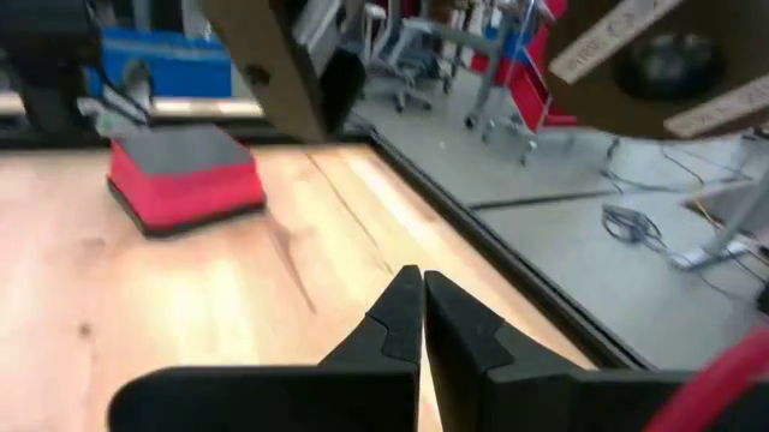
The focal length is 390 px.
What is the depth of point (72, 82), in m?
0.396
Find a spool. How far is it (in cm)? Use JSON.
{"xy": [657, 72], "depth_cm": 10.6}
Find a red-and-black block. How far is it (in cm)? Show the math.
Pixel: (185, 184)
Edges: (114, 195), (252, 156)
Size in the image = √((252 - 114)² + (195 - 156)²) = 143 px
True size ≈ 12.9 cm
Distance from the camera = focal length · true size / size in the image = 390 · 12.9 / 143 = 35.2 cm
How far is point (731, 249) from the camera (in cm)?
218.5
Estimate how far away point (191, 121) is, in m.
0.504
